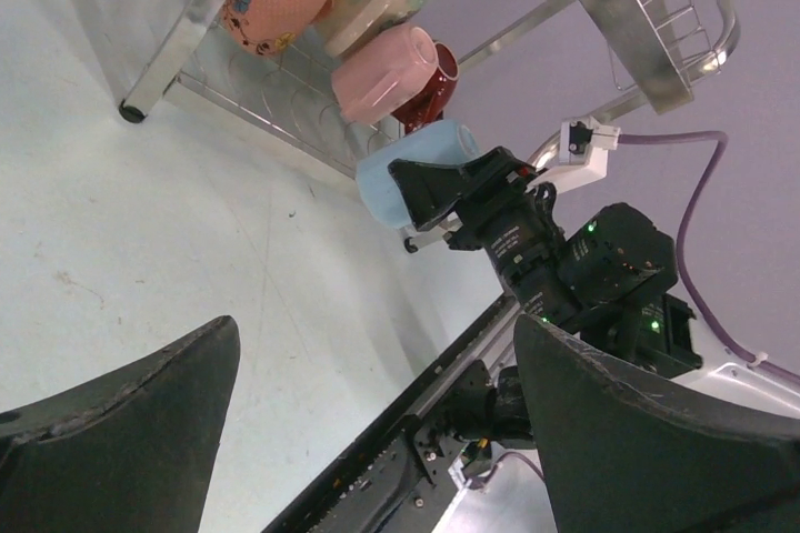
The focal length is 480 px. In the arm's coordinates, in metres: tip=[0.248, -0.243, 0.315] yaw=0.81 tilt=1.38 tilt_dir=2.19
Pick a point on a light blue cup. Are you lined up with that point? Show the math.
Light blue cup: pixel (440, 144)
Where the gripper would land if lowered straight down: (87, 413)
Gap right in the image ≈ 0.190 m
Gap up in the image ≈ 0.238 m
Image right, in the arm's axes = (cos(yaw), sin(yaw)) = (cos(0.81), sin(0.81)) = (0.689, 0.724)
Image up, in the arm's axes = (-sin(yaw), cos(yaw)) = (-0.724, 0.689)
Move = gap right × image right + gap up × image up = 0.190 × (0.689, 0.724) + 0.238 × (-0.724, 0.689) = (-0.041, 0.302) m
Goal = tip + move = (0.248, -0.243) + (-0.041, 0.302) = (0.207, 0.059) m
Length of the move = √((-0.041)² + 0.302²) = 0.305 m
Lined up (within 0.02 m)? 0.305 ≥ 0.02, so no
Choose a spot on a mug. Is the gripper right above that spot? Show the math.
Mug: pixel (385, 74)
Where the gripper would land if lowered straight down: (87, 413)
Gap right in the image ≈ 0.179 m
Gap up in the image ≈ 0.361 m
Image right, in the arm's axes = (cos(yaw), sin(yaw)) = (cos(0.81), sin(0.81)) = (0.689, 0.724)
Image up, in the arm's axes = (-sin(yaw), cos(yaw)) = (-0.724, 0.689)
Move = gap right × image right + gap up × image up = 0.179 × (0.689, 0.724) + 0.361 × (-0.724, 0.689) = (-0.138, 0.378) m
Goal = tip + move = (0.248, -0.243) + (-0.138, 0.378) = (0.110, 0.135) m
Length of the move = √((-0.138)² + 0.378²) = 0.402 m
Lined up (within 0.02 m)? 0.402 ≥ 0.02, so no
